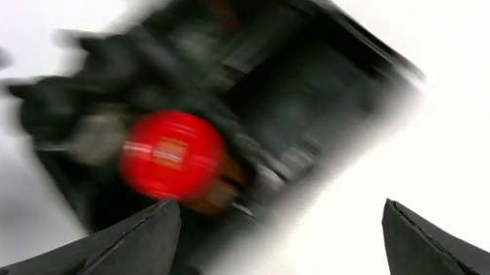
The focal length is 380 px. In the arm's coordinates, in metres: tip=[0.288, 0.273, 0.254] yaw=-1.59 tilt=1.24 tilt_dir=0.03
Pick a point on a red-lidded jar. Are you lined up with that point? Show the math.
Red-lidded jar: at (174, 157)
Going straight down, the gripper lands at: (326, 267)
Error right in the picture ≈ -0.093 m
Error up in the picture ≈ 0.061 m
Picture right, in the arm's axes = (cos(yaw), sin(yaw)) = (cos(-1.59), sin(-1.59)) = (-0.019, -1.000)
Picture up, in the arm's axes = (-sin(yaw), cos(yaw)) = (1.000, -0.019)
Move = error right * picture right + error up * picture up = -0.093 * (-0.019, -1.000) + 0.061 * (1.000, -0.019) = (0.063, 0.092) m
New position = tip + move = (0.288, 0.273) + (0.063, 0.092) = (0.351, 0.365) m
Distance to move = sqrt(0.063^2 + 0.092^2) = 0.112 m
Lined up (within 0.02 m)? 0.112 >= 0.02, so no
